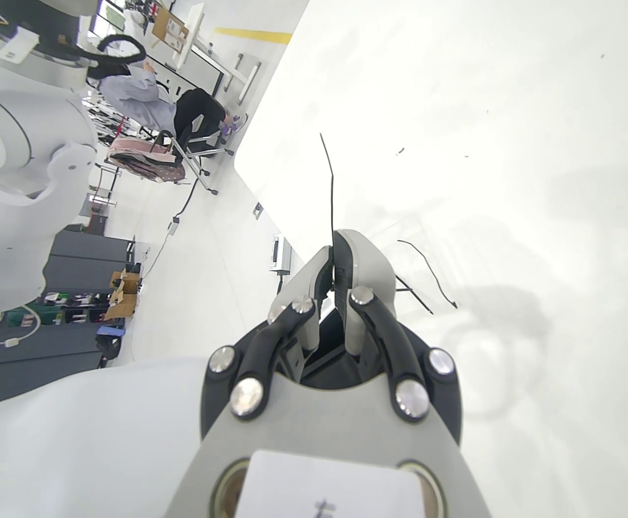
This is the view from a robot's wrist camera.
> How far away from the viewer does the white table at [441, 98] sit? Round it.
0.26 metres
> Quick one: the surface at [456, 187] nearer the lens than the surface at [117, 354]? Answer yes or no.
yes
> Compute the depth of the surface at [184, 223] in camera coordinates. Round it.
2.97 metres
> the depth at the surface at [562, 32]? Round it.
0.19 metres
> Depth to the surface at [96, 390], please. Round it.
0.24 metres
> Estimate the distance between the camera and the surface at [295, 261]. Round it.
1.38 metres
